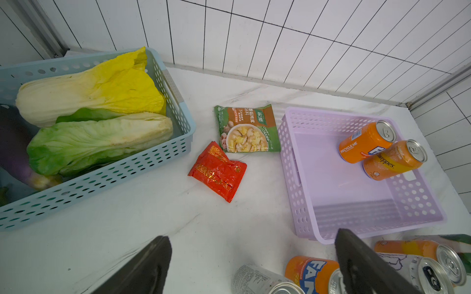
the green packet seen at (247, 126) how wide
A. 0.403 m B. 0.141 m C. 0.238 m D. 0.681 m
B. 0.141 m
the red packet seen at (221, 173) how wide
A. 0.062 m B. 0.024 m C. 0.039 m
A. 0.062 m
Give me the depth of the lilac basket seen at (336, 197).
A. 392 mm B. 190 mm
A. 392 mm
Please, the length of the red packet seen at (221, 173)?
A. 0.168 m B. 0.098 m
B. 0.098 m
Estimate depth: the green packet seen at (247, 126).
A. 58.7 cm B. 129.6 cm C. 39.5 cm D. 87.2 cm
C. 39.5 cm
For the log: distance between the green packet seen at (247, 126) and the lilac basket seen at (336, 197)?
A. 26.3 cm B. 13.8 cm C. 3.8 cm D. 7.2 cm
A. 26.3 cm
